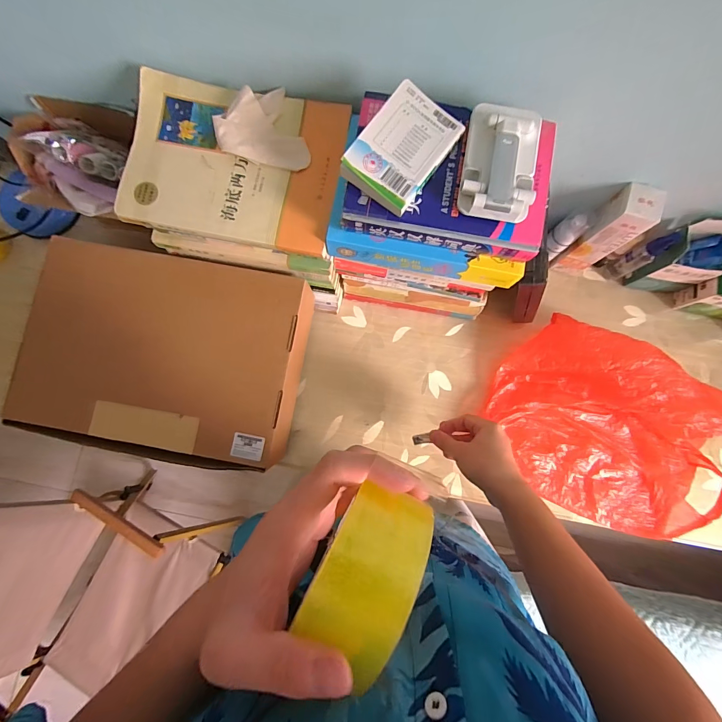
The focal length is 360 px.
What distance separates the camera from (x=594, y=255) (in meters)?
0.537

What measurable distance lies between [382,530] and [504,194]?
29.1 cm

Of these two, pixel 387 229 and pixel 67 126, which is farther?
pixel 67 126

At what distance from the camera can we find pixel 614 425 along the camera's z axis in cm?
56.8

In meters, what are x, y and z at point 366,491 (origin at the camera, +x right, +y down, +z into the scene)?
(0.003, 0.069, 0.190)

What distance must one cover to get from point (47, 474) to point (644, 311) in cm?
173.9

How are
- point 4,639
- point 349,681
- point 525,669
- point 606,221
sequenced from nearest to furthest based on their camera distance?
point 349,681 → point 525,669 → point 606,221 → point 4,639

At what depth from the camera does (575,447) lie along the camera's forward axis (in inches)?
22.12

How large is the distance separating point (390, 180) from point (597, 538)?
4.031ft

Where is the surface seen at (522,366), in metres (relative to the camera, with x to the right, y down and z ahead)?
(0.248, 0.008, 0.552)

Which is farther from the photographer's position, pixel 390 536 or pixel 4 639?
pixel 4 639

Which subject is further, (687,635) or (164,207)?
(687,635)

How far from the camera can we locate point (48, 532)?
32.54 inches

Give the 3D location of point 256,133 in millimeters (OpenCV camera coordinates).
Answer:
(-114, -246, 389)

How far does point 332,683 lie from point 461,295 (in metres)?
0.443

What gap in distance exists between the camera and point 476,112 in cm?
33.3

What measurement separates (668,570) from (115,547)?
1530 millimetres

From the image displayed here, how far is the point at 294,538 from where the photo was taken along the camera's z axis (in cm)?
19.1

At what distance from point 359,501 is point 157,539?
89.3cm

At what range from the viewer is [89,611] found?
1.000 metres

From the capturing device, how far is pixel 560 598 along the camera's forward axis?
1.099 feet

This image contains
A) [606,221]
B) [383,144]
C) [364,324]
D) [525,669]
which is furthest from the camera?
[364,324]

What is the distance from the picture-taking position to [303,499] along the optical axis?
0.627 feet
